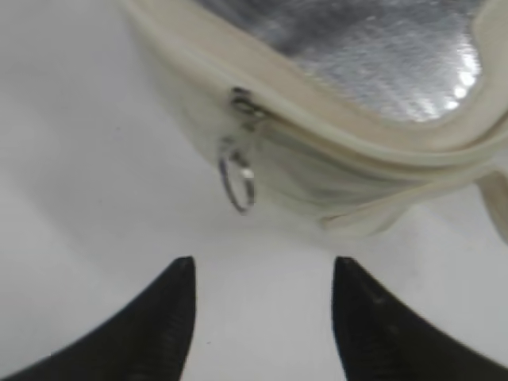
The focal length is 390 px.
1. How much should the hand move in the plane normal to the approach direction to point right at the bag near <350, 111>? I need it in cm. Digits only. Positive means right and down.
[2.4, -5.4]
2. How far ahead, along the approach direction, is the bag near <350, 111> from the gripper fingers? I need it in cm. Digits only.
0.8
